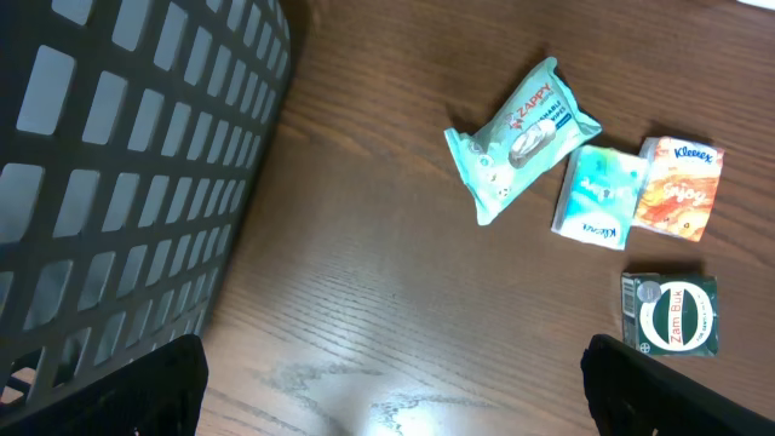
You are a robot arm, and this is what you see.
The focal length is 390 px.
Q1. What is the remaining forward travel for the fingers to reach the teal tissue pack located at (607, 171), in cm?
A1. 21.7 centimetres from the fingertips.

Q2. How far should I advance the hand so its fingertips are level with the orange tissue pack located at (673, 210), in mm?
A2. 201 millimetres in the pointing direction.

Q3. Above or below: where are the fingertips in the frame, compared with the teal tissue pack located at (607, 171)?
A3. The fingertips appear below the teal tissue pack located at (607, 171) in the frame.

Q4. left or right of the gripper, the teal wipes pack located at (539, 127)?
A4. From what I can see, right.

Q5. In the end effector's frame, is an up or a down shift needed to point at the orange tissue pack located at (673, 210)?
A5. It's down.

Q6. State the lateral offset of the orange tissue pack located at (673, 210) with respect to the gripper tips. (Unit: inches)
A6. 8.6 inches to the right, more or less.

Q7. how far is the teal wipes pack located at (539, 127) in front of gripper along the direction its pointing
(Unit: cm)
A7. About 22.6 centimetres, forward only.

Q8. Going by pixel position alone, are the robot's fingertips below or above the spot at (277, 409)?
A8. The robot's fingertips appear above the spot at (277, 409) in the photo.

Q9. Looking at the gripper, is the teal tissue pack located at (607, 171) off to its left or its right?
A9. Hmm, right.

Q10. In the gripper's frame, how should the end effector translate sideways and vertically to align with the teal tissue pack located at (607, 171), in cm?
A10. Move 16.8 centimetres to the right and 2.8 centimetres down.

